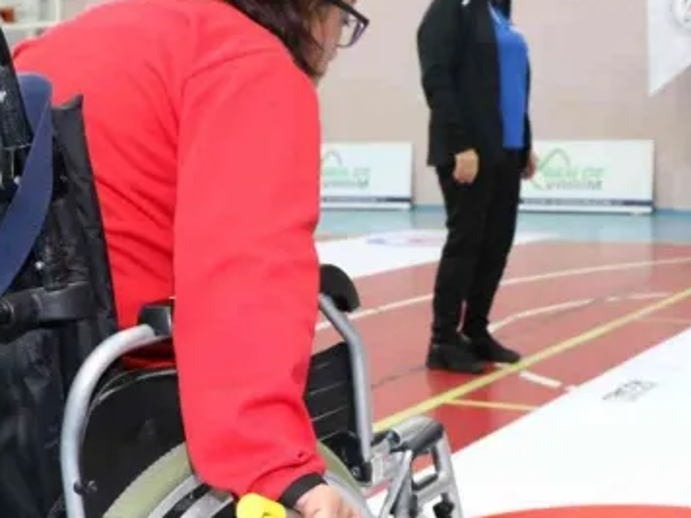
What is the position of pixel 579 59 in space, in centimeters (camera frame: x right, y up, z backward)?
(236, 202, -1303)

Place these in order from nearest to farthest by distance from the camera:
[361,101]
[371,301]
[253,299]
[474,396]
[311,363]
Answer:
[253,299] → [311,363] → [474,396] → [371,301] → [361,101]

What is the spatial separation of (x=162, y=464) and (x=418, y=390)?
3399 millimetres

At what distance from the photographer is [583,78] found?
42.7 feet

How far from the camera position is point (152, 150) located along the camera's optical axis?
141cm

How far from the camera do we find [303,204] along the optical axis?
1.35 meters

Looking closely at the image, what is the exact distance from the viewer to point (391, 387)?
15.7 ft

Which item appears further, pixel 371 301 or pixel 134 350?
pixel 371 301

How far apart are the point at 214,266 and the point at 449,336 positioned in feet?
12.4

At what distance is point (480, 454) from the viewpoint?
3788mm

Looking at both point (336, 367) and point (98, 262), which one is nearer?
point (98, 262)

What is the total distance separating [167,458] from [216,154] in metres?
0.32

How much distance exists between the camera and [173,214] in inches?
56.7

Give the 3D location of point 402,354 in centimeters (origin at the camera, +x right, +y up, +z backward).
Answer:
(24, -40, -546)

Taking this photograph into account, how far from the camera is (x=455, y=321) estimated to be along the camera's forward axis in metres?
5.00

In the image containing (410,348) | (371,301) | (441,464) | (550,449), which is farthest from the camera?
(371,301)

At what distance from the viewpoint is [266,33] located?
1439 mm

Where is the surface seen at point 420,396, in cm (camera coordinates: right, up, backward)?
(27, -49, -459)

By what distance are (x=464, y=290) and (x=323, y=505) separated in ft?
11.8

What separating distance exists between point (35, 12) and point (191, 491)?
15.2 m

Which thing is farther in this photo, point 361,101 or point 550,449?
point 361,101

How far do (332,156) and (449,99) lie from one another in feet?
32.8

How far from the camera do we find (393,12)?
45.5 feet
